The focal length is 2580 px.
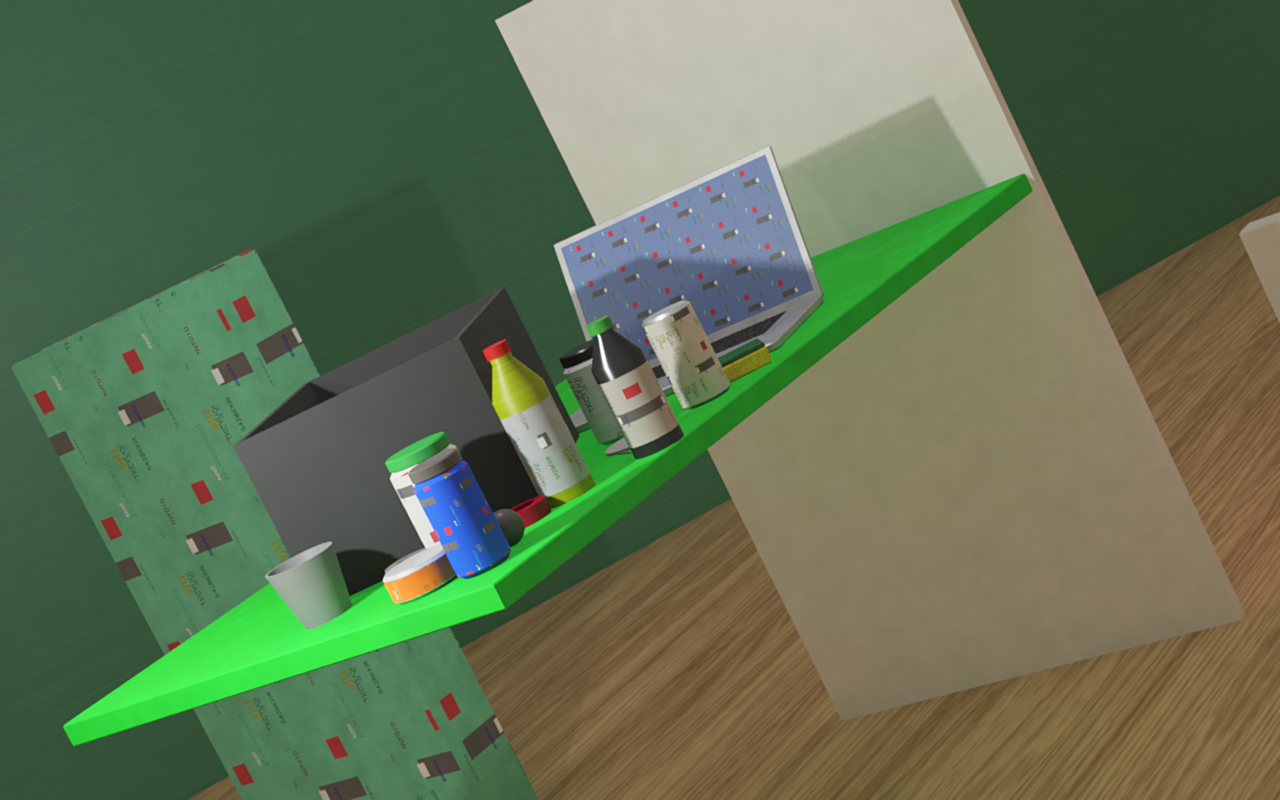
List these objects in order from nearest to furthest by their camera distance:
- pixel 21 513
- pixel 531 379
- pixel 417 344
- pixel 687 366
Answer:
pixel 531 379 → pixel 687 366 → pixel 417 344 → pixel 21 513

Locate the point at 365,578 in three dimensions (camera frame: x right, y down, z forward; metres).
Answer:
(-0.324, 0.210, 3.038)

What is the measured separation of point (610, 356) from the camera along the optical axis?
2970 millimetres

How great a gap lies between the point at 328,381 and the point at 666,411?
1.982ft

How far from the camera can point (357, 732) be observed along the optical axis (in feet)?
14.937

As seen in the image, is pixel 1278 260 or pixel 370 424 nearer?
pixel 370 424

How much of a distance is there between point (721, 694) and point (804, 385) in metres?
0.944

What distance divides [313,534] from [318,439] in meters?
0.115

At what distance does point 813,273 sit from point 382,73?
9.982 ft

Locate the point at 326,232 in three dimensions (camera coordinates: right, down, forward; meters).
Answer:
(-0.769, -0.411, 6.323)

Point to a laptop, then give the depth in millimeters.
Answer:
[701,260], 3579 millimeters

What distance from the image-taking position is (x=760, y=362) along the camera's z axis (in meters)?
3.214

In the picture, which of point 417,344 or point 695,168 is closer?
point 417,344

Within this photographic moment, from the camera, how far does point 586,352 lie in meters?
3.175

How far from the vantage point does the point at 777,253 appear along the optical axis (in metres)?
3.529

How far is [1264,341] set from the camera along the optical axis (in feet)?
18.032

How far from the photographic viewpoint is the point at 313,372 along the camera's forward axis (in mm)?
4455

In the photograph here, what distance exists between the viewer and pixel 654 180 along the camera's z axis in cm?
413.5
